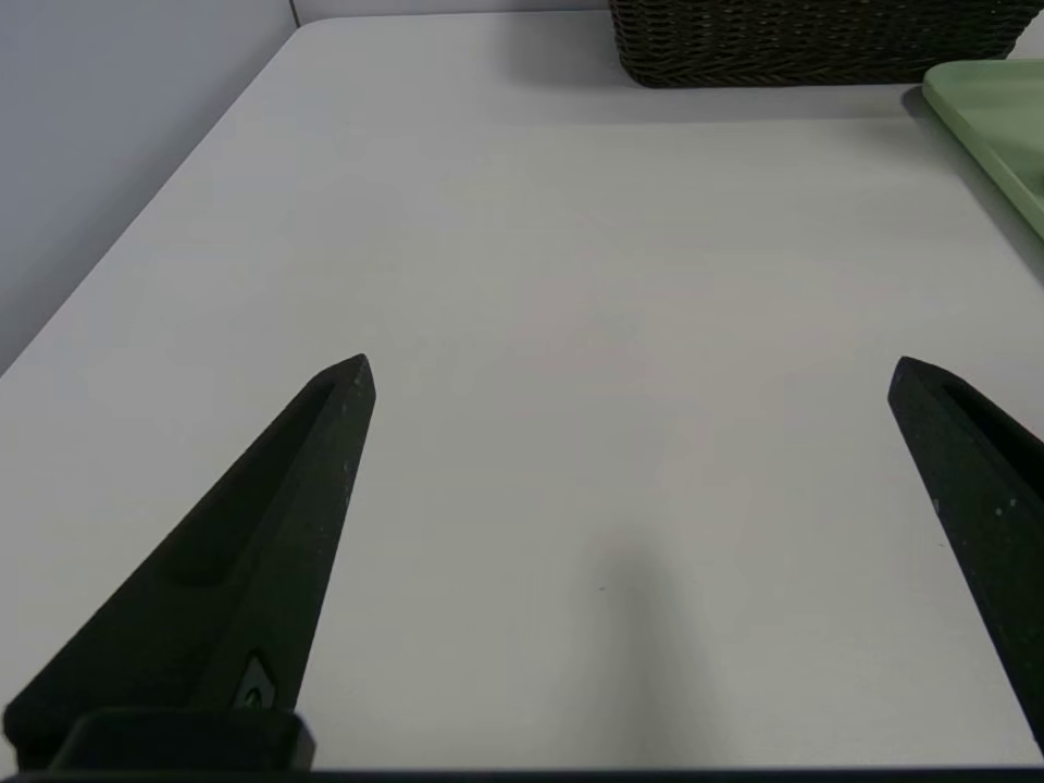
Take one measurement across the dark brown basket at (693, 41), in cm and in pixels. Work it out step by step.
Actual size ≈ 23.6 cm
Edges: (618, 43), (1014, 43)
Size in the image = 1014 - 618 = 396 px
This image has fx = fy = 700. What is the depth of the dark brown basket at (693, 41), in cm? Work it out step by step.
Depth = focal length * actual size / size in the image = 700 * 23.6 / 396 = 41.7 cm
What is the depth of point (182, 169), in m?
0.382
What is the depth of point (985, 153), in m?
0.343
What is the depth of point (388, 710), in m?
0.172
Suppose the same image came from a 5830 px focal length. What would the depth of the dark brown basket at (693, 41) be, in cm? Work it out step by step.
Depth = focal length * actual size / size in the image = 5830 * 23.6 / 396 = 347.4 cm
